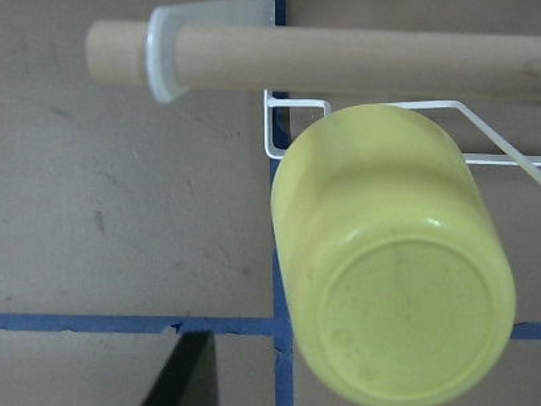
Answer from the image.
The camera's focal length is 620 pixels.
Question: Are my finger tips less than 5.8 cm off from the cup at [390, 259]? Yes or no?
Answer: yes

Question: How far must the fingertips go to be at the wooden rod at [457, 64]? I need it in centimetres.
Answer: 7.9 cm

